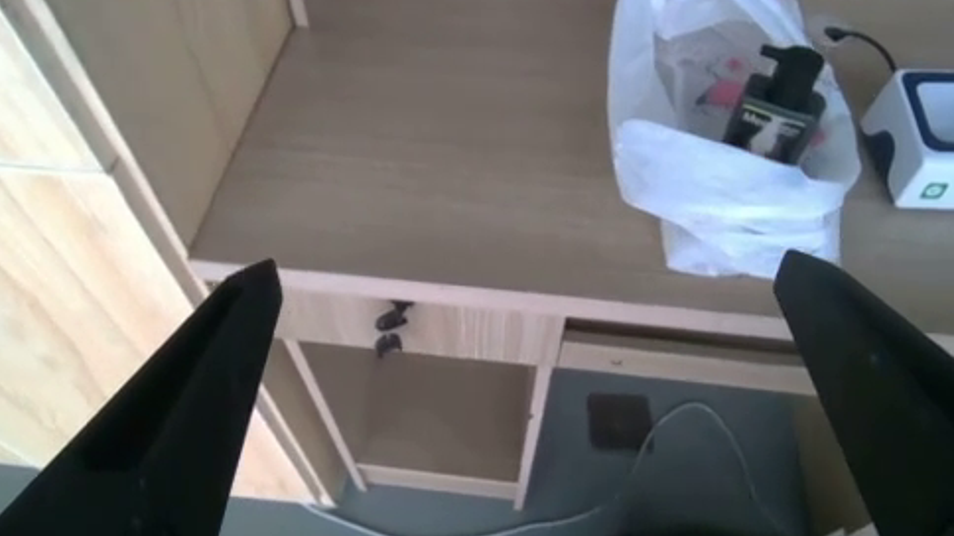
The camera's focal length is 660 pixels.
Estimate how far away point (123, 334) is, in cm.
64.4
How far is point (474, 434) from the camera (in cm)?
109.8
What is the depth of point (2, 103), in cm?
40.1
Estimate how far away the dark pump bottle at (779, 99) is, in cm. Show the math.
True span ≈ 5.9 cm
Edges: (745, 86), (818, 115)
Span in the image = √((818 - 745)² + (115 - 86)²) = 79 px
Distance = focal length · true span / span in the image = 660 · 5.9 / 79 = 49.3 cm
